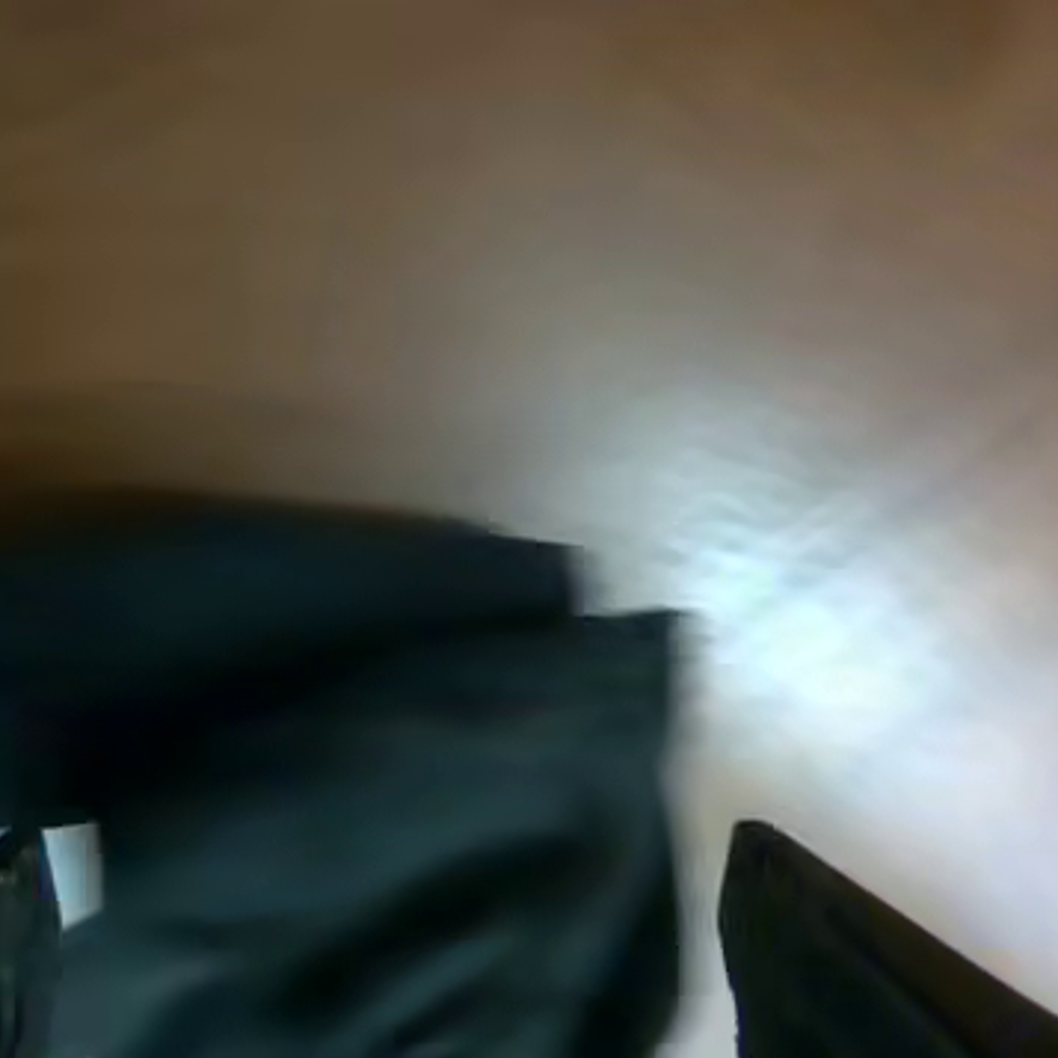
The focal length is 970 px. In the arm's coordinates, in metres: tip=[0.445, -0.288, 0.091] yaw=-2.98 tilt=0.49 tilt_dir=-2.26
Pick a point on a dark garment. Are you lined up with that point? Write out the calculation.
Dark garment: pixel (312, 691)
Spot straight below the gripper: (208, 649)
Gap right in the image ≈ 0.020 m
Gap up in the image ≈ -0.009 m
Image right, in the arm's axes = (cos(yaw), sin(yaw)) = (cos(-2.98), sin(-2.98)) = (-0.987, -0.161)
Image up, in the arm's axes = (-sin(yaw), cos(yaw)) = (0.161, -0.987)
Move = gap right * image right + gap up * image up = 0.020 * (-0.987, -0.161) + (-0.009) * (0.161, -0.987) = (-0.021, 0.006) m
New position = tip + move = (0.445, -0.288) + (-0.021, 0.006) = (0.424, -0.282) m
Distance to move = sqrt((-0.021)^2 + 0.006^2) = 0.022 m
Lined up (within 0.02 m)? 0.022 >= 0.02, so no
